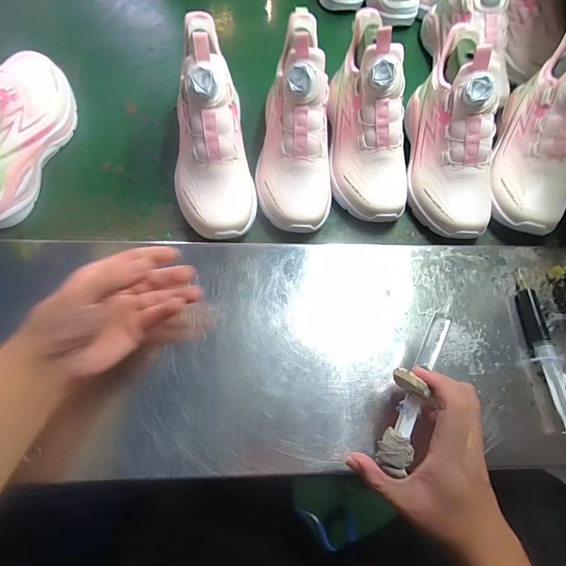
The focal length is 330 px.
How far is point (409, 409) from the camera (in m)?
0.267
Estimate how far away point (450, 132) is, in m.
0.361
